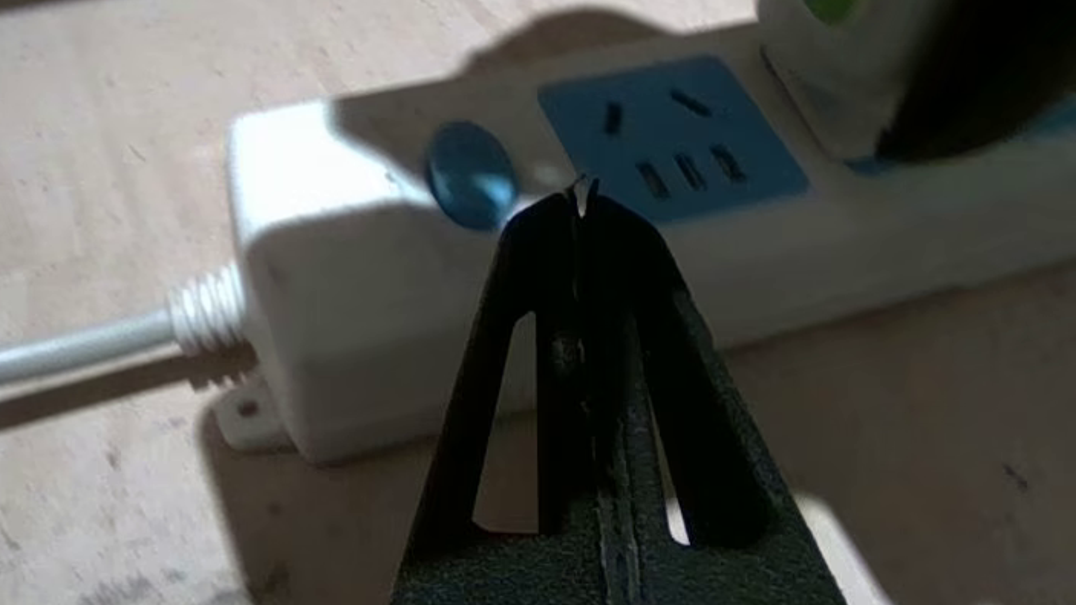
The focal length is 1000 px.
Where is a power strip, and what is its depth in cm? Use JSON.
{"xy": [383, 178], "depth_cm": 13.8}
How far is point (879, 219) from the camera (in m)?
0.144
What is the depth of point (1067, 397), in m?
0.160
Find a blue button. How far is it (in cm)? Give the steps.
Location: (470, 173)
Edge pixels: (433, 195), (508, 157)
Span in the image = sqrt((508 - 433)**2 + (195 - 157)**2) = 84 px
Real span ~ 1.2 cm
Depth = focal length * real span / span in the image = 1000 * 1.2 / 84 = 14.3 cm
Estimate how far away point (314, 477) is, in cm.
14.3
